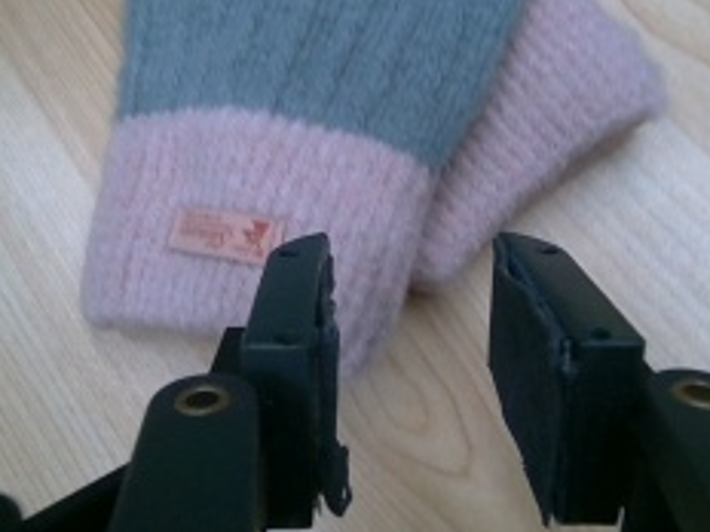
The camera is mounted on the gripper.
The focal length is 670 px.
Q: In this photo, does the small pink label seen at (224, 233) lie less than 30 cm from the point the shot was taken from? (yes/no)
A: yes
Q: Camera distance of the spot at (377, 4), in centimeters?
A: 16.0 cm
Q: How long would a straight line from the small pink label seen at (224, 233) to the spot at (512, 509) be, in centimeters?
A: 9.1 cm
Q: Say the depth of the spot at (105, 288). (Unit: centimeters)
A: 16.1 cm
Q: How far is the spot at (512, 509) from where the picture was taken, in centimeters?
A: 15.3 cm
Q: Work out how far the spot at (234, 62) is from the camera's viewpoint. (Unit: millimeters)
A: 162 mm
